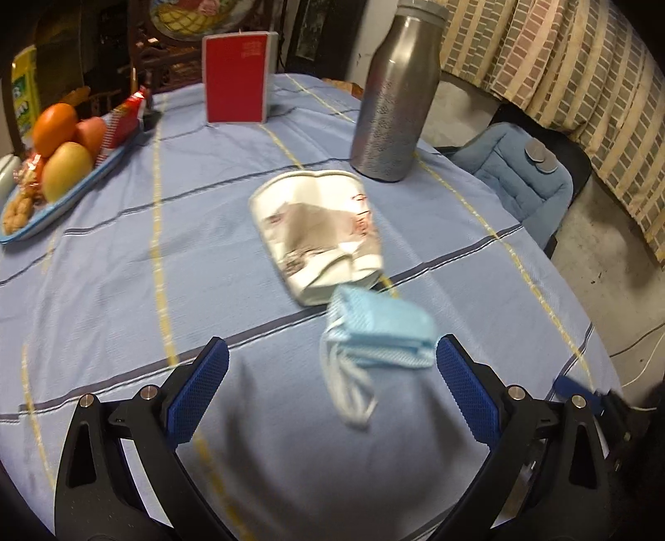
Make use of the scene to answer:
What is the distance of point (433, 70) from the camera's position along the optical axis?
0.18 metres

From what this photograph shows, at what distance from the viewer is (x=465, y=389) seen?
7.9 cm

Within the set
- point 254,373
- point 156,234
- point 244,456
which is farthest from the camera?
point 156,234

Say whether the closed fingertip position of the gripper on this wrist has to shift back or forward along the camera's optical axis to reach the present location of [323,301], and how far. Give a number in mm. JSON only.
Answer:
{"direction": "forward", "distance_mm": 30}

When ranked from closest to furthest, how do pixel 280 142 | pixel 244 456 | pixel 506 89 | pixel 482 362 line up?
pixel 244 456
pixel 482 362
pixel 280 142
pixel 506 89

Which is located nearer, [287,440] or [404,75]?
[287,440]

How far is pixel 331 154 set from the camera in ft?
0.96

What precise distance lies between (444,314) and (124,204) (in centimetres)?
31.7

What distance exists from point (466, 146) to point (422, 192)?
733 mm

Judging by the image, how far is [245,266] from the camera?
0.18 m

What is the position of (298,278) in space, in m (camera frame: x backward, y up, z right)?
(-0.146, -0.006, -0.020)

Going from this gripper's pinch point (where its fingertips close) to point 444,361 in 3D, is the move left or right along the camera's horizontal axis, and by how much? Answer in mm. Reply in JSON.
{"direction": "right", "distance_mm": 50}

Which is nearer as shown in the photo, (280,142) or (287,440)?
(287,440)

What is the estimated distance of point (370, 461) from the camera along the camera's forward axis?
11.1 cm

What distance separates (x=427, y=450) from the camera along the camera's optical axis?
0.12 meters

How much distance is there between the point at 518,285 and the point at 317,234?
0.20 m

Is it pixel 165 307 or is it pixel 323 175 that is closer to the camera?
pixel 165 307

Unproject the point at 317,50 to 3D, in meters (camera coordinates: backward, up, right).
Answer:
(-1.182, 1.359, -0.099)

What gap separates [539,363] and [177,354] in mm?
280

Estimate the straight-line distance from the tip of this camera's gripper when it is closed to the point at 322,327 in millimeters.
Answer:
29

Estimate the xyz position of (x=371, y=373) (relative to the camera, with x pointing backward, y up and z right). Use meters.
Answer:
(-0.145, -0.064, 0.023)

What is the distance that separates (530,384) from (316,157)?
1.046 feet

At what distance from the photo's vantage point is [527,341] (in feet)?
0.56

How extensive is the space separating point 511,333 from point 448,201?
16.2cm

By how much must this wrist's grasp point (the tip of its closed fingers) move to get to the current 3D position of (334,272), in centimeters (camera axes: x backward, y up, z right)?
(-1.9, 3.2, 0.1)

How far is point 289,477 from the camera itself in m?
0.10

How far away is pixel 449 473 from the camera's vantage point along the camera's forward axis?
10.7 centimetres
